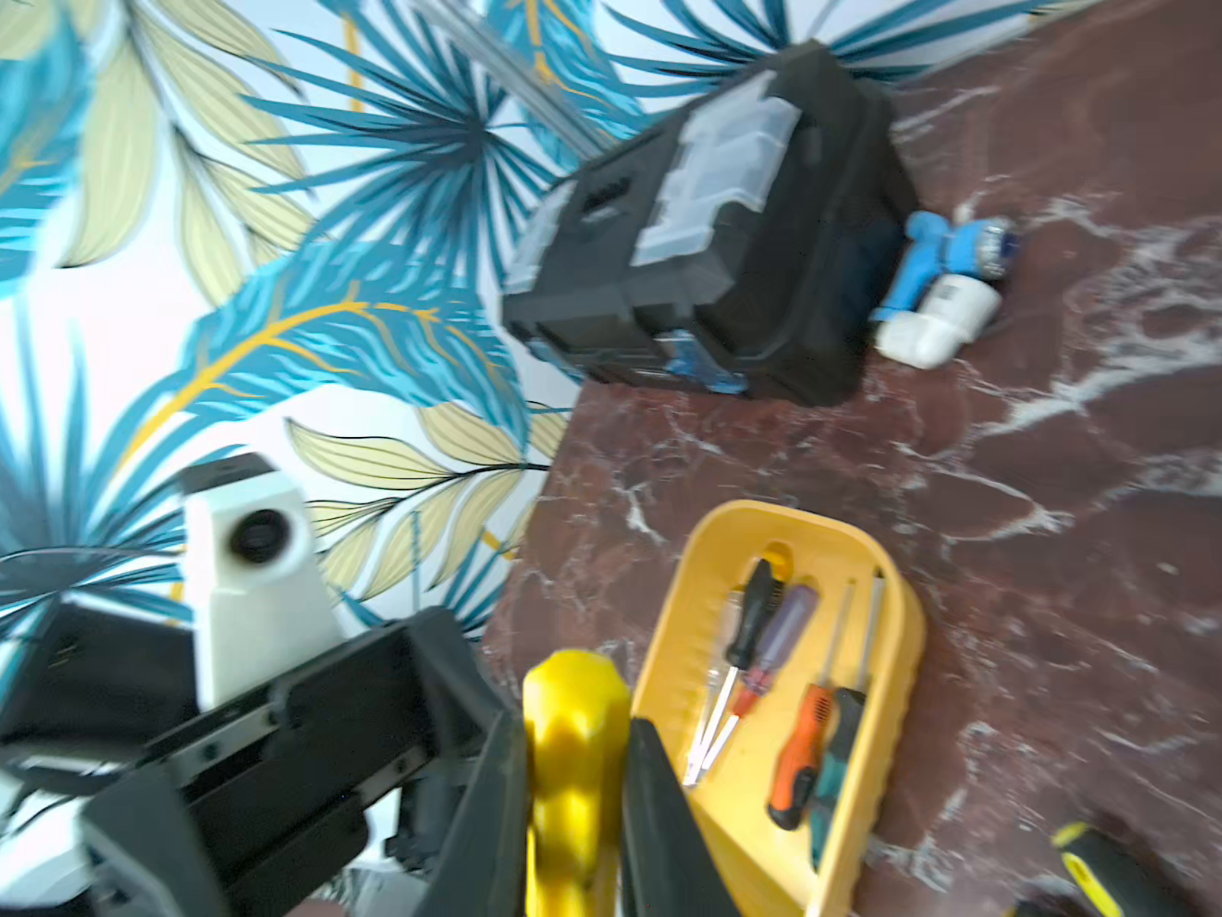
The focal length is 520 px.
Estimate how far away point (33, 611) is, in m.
0.540
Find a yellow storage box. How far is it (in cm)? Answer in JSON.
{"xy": [763, 857], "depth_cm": 34.7}
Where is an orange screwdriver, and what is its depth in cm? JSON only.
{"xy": [799, 762], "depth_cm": 33.0}
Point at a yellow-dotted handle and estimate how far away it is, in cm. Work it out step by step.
Location: (575, 692)
Opposite edges: (530, 783), (622, 783)
Size in the image = 622 − 530 = 92 px
Physical size ≈ 1.4 cm
Distance from the camera = focal length × physical size / size in the image = 520 × 1.4 / 92 = 7.9 cm
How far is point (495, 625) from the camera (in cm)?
72.8
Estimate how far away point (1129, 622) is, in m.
0.257
